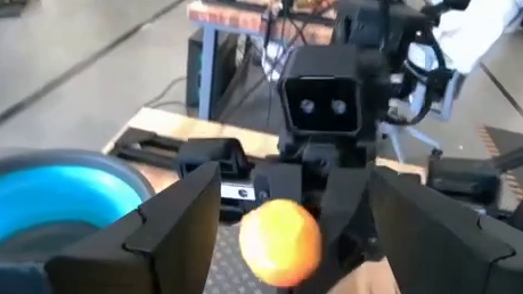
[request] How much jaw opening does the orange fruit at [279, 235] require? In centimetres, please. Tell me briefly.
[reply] Approximately 3.1 cm.
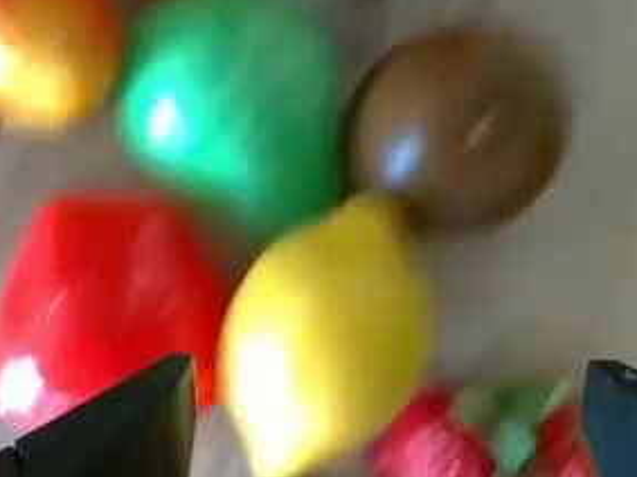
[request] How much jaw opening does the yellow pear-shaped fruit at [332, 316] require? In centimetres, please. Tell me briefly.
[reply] Approximately 4.9 cm.
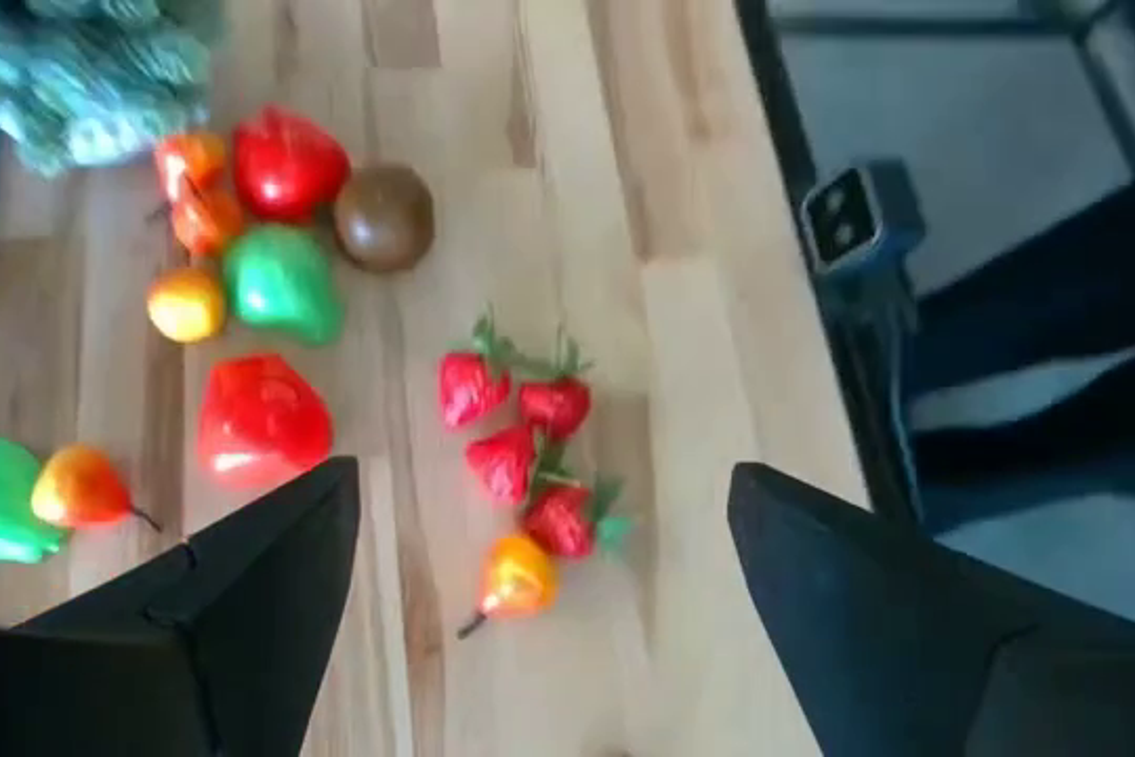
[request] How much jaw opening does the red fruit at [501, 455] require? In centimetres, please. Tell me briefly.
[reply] Approximately 2.5 cm.
